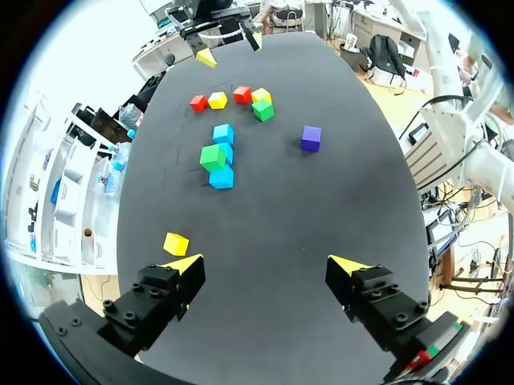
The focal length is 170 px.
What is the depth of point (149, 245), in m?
0.281
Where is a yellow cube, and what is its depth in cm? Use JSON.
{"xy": [175, 244], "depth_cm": 24.0}
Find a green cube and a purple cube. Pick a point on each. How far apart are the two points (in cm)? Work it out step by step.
Green cube: at (213, 154), depth ≈ 23.9 cm
Purple cube: at (311, 138), depth ≈ 25.1 cm
Offset in the image plane ≈ 15.3 cm
Depth offset = 25.1 - 23.9 = 1.2 cm
Straight-line distance = √(offset in the image plane² + depth offset²) = √(15.3² + 1.2²) = 15.3 cm
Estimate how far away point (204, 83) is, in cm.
40.7
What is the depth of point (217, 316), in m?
0.222
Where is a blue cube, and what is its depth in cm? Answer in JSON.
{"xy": [223, 132], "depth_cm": 28.5}
